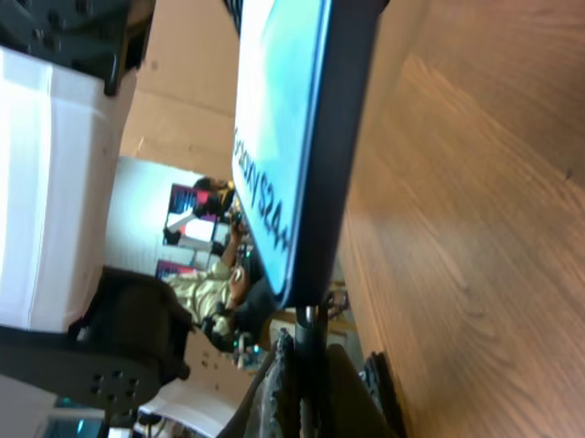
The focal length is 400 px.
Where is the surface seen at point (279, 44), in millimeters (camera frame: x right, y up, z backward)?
(-2, 32, -71)

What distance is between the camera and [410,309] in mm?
547

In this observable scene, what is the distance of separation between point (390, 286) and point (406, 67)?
415 millimetres

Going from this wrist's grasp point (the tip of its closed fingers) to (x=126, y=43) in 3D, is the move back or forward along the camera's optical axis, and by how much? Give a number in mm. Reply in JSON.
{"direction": "forward", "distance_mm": 109}

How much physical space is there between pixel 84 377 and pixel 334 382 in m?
0.274

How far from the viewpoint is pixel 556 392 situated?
31.1 cm

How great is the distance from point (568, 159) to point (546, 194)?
0.036 metres

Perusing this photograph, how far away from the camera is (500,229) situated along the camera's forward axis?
0.411 meters

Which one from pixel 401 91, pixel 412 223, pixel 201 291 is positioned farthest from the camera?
pixel 201 291

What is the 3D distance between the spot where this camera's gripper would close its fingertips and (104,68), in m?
0.186

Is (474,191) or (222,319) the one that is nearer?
(474,191)

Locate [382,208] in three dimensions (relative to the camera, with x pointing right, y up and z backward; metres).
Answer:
(0.161, 0.019, -0.700)

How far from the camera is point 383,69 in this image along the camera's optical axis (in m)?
0.765

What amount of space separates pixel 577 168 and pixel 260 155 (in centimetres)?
36.5

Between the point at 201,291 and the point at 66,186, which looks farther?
the point at 201,291

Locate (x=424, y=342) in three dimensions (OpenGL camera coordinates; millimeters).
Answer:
(171, -160, -499)

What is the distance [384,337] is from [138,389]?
0.398 meters

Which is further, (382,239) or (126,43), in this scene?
(382,239)

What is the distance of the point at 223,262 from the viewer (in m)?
2.224

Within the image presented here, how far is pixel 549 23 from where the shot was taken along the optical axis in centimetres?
40.4

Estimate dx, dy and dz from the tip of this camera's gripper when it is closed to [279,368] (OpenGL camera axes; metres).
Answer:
(-0.009, 0.006, 0.018)

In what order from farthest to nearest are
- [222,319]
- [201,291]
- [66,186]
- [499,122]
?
[201,291]
[222,319]
[499,122]
[66,186]

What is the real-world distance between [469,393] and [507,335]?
82 millimetres

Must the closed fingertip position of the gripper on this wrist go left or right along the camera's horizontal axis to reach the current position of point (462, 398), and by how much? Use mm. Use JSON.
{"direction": "right", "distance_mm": 177}

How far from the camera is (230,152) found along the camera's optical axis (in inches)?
32.82

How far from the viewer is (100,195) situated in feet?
0.816

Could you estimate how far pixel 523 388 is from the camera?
343mm
